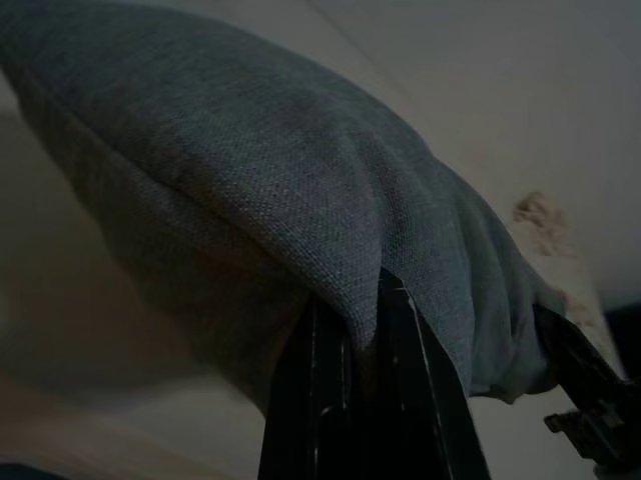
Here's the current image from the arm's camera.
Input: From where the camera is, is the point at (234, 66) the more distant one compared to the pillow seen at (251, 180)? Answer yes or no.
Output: Yes.
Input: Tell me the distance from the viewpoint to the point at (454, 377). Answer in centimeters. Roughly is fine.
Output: 7cm.
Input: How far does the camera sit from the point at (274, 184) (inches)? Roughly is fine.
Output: 4in.
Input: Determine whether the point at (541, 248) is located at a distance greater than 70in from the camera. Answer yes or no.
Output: No.
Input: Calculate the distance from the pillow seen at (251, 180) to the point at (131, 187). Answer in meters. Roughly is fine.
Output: 0.04m.
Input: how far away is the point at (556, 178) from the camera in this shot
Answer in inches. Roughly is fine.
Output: 35in.
